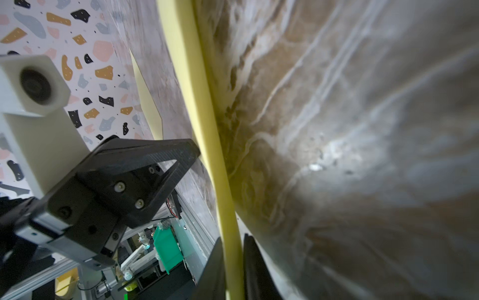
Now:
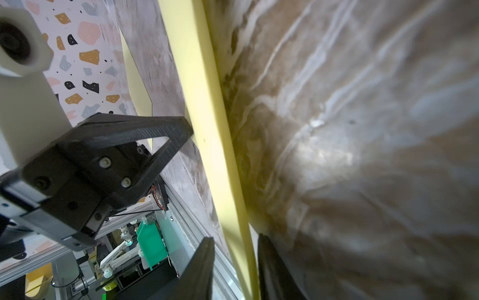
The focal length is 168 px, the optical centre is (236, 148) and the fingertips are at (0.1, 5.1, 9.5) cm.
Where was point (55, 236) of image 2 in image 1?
[78, 258]
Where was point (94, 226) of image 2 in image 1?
[112, 246]
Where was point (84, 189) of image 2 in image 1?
[102, 213]
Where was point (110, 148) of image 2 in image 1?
[124, 173]
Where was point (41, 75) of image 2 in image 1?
[61, 111]
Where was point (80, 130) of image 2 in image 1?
[96, 158]
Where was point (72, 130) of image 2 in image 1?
[89, 158]
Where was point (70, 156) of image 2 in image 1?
[89, 183]
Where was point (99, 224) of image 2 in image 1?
[117, 243]
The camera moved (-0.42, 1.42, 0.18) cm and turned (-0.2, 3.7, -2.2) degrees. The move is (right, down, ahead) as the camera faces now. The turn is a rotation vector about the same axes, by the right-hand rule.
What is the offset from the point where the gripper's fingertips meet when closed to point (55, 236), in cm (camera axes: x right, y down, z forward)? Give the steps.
Same point in image 1: (78, 258)
Lens distortion: small, but non-square pixels can throw off triangulation
Depth by eye ≈ 10.9 cm
Right of the camera ≈ -11.8 cm
Down from the camera ≈ 5.3 cm
From the fingertips = (right, down, depth) - fingertips = (-11.8, 5.3, 10.9) - (0.1, 5.1, 9.5) = (-11.9, 0.2, 1.4) cm
Is that point where the fingertips would close? no
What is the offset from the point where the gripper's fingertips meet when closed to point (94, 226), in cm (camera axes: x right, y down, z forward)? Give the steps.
Same point in image 1: (112, 246)
Lens distortion: small, but non-square pixels can throw off triangulation
Depth by eye ≈ 12.8 cm
Right of the camera ≈ -10.8 cm
Down from the camera ≈ 5.5 cm
From the fingertips = (right, down, depth) - fingertips = (-10.8, 5.5, 12.8) - (0.1, 5.1, 9.5) = (-10.9, 0.4, 3.3) cm
Is that point where the fingertips would close? no
